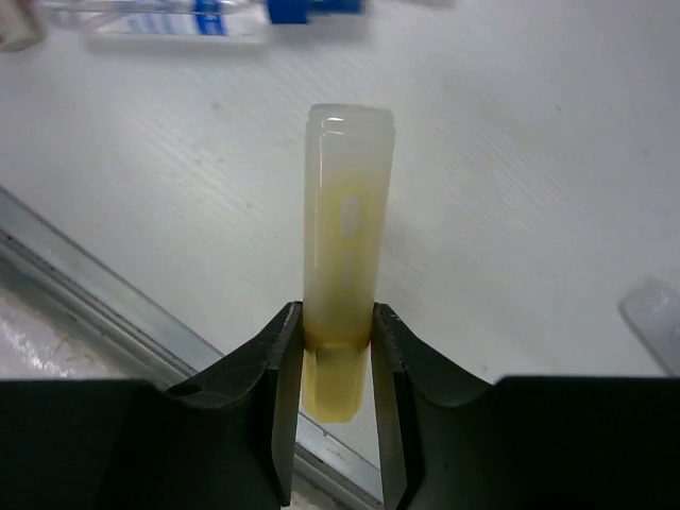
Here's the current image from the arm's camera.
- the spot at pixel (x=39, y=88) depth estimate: 194 millimeters
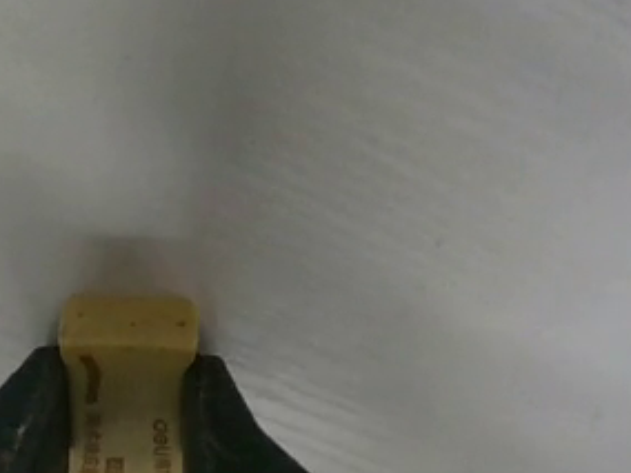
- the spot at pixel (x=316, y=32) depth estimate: 119 millimeters
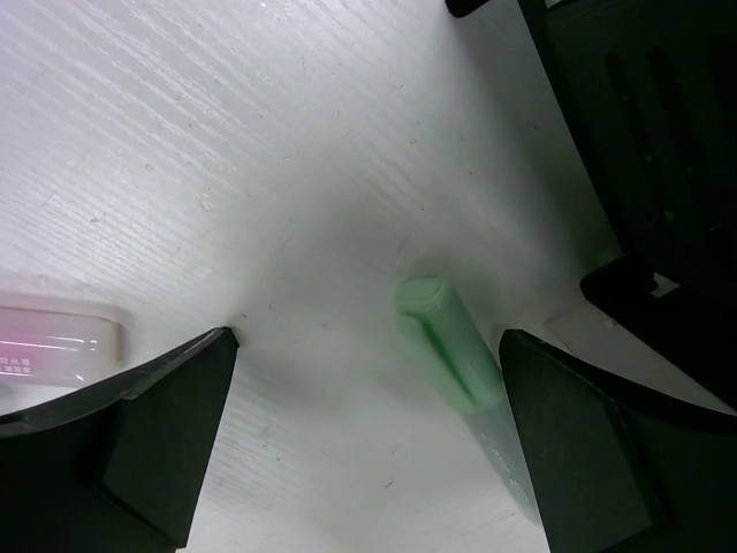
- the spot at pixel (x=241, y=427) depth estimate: 161 millimeters
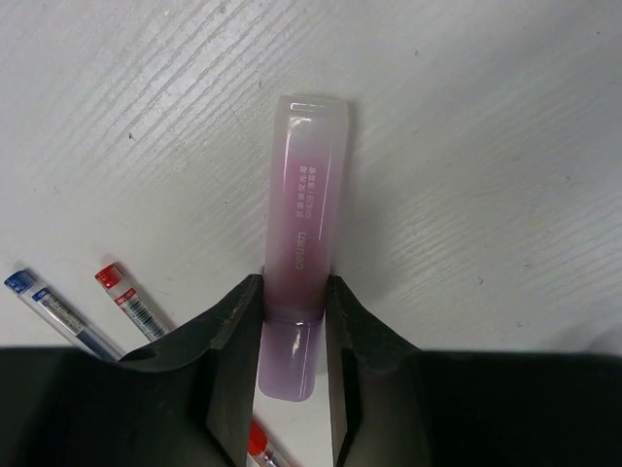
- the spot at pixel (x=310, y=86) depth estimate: 120 millimeters
